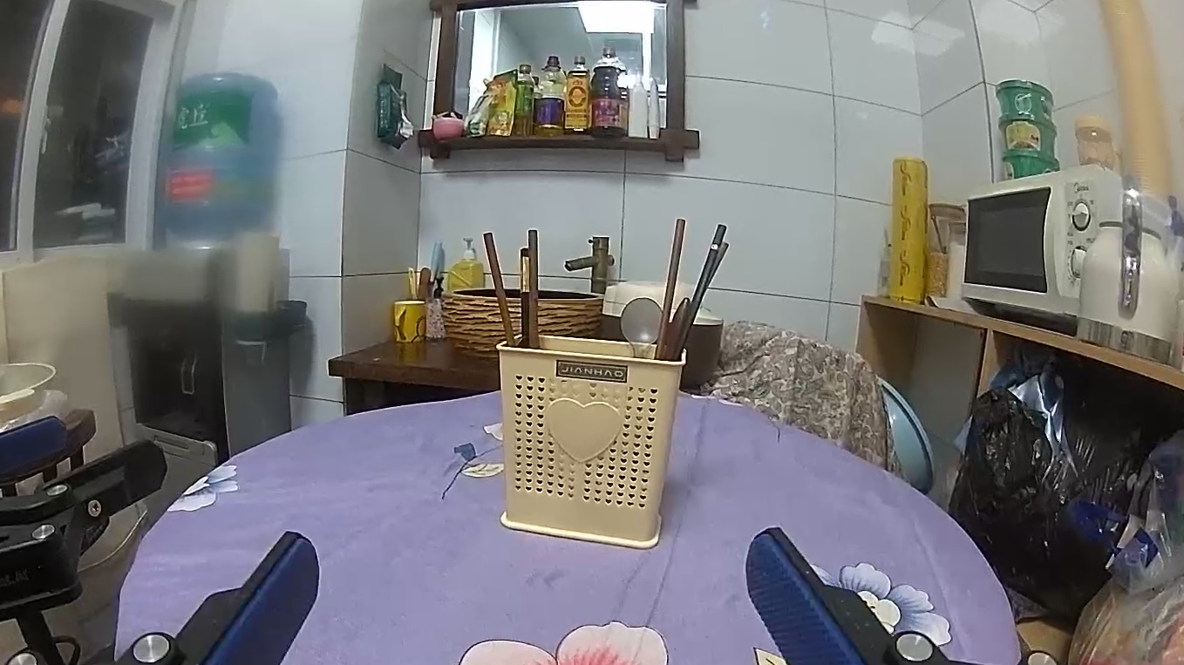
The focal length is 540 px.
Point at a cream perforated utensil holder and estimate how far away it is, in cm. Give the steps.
Location: (586, 410)
Endpoints: (503, 426), (669, 450)
Apparent size = sqrt((669 - 503)**2 + (450 - 426)**2) = 168 px
Physical size ~ 13.0 cm
Depth = focal length * physical size / apparent size = 540 * 13.0 / 168 = 41.8 cm
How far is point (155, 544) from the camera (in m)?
0.348
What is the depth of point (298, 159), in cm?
112.0
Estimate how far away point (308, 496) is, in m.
0.470
